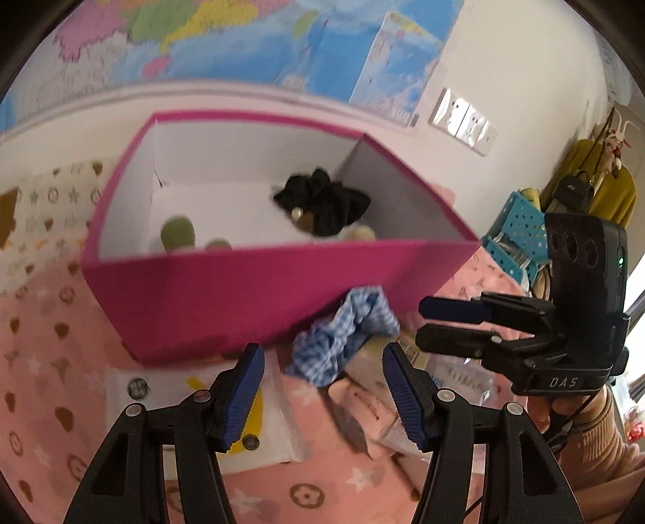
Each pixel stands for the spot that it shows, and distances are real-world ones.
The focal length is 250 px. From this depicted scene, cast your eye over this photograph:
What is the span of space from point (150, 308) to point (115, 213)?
0.231 ft

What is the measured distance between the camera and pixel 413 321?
0.253 metres

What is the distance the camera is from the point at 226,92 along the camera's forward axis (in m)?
0.227

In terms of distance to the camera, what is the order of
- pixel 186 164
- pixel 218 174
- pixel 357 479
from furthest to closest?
pixel 218 174 > pixel 186 164 > pixel 357 479

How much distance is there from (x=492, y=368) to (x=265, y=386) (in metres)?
0.143

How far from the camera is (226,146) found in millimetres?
259

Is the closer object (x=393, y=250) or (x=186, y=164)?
(x=393, y=250)

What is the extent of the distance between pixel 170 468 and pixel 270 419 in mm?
75

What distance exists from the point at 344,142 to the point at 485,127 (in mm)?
393

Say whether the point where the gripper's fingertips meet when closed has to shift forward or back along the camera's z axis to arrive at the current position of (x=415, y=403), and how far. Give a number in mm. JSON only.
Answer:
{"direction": "back", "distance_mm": 58}

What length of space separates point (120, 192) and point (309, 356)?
0.555 ft

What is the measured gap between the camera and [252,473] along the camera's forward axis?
117mm

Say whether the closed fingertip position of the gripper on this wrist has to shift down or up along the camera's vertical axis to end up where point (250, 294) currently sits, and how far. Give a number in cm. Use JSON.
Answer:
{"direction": "up", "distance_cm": 2.9}

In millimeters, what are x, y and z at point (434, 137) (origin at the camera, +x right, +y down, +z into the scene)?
(222, -289, 398)

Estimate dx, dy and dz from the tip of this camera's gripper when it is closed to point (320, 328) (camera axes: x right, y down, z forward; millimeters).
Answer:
(-2, -6, 23)

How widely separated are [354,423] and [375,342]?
0.062m

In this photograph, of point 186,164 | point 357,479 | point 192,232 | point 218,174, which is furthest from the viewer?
point 218,174

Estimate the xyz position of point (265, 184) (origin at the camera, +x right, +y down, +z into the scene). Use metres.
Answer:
(-0.081, -0.139, 0.327)

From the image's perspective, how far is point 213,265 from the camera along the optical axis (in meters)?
0.095

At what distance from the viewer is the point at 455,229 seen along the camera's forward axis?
0.741 feet

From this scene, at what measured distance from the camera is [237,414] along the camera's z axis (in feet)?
0.243

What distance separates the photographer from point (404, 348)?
184mm

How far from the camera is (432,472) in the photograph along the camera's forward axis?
4.4cm

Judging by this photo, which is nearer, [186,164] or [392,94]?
[186,164]

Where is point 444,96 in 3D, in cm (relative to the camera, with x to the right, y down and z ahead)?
(22.4, -34.5, 32.3)

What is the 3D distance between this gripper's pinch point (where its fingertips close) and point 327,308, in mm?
42

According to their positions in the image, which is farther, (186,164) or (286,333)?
(186,164)
